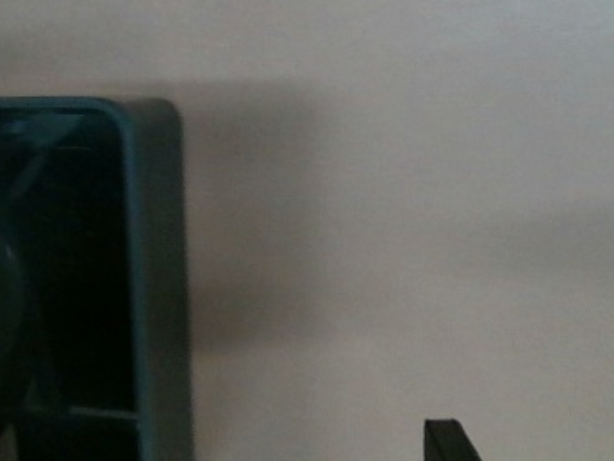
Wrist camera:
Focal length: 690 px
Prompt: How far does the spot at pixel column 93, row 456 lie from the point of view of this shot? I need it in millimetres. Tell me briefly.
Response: Close to 360 millimeters.

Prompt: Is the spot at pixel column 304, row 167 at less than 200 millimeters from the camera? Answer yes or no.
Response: No

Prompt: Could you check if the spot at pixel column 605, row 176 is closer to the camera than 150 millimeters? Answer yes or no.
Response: No

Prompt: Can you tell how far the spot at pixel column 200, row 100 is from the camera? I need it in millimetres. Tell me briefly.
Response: Its depth is about 318 millimeters.

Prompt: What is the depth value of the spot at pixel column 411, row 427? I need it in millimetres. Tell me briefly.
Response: Its depth is about 356 millimeters.

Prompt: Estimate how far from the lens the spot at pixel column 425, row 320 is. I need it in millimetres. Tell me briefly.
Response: 340 millimeters or so.

